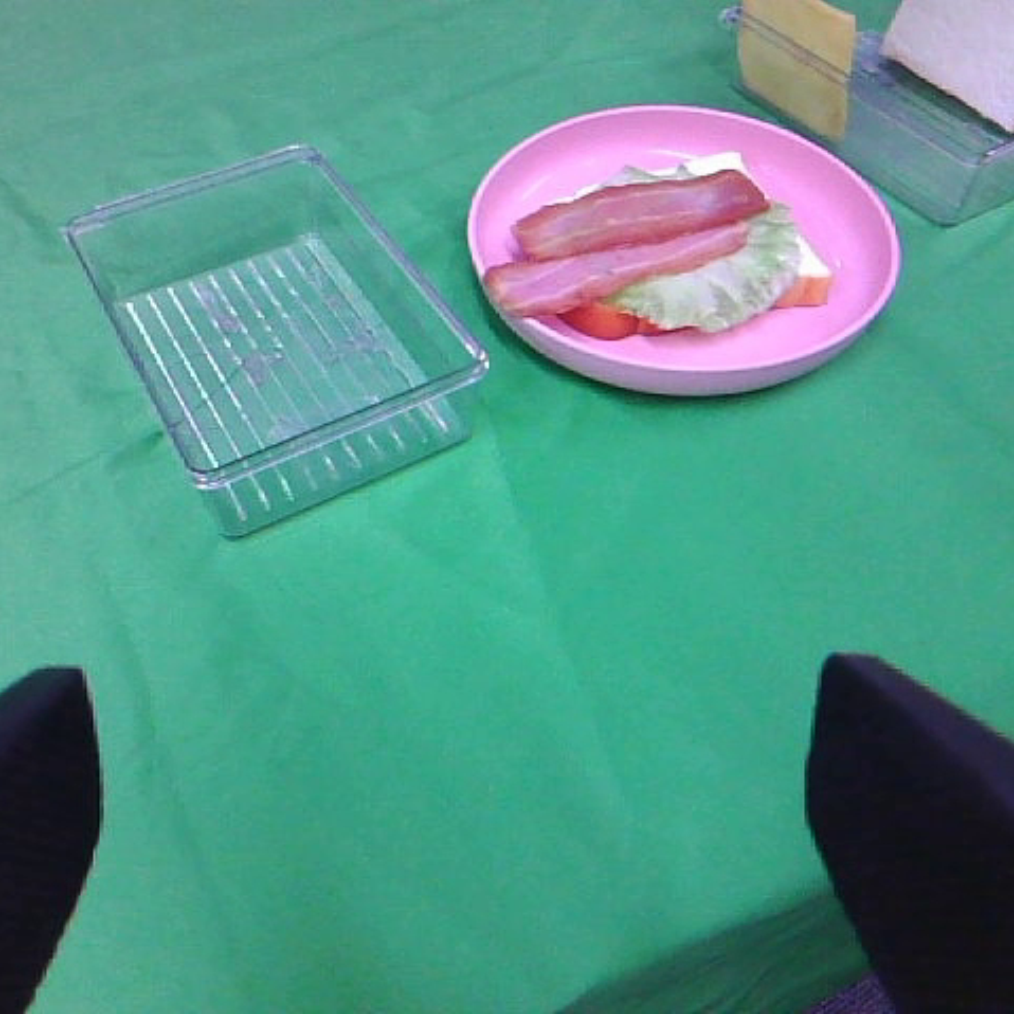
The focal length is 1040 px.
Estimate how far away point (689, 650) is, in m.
0.401
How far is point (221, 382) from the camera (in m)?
0.498
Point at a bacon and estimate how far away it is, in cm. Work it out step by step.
Location: (646, 210)
Endpoints: (513, 233), (764, 193)
Apparent size = √((764 - 513)² + (233 - 193)²) = 254 px
Physical size ≈ 12.8 cm
Depth = focal length · physical size / apparent size = 1040 · 12.8 / 254 = 52.4 cm
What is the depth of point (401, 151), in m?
0.622
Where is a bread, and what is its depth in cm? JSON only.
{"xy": [989, 51], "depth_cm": 61.0}
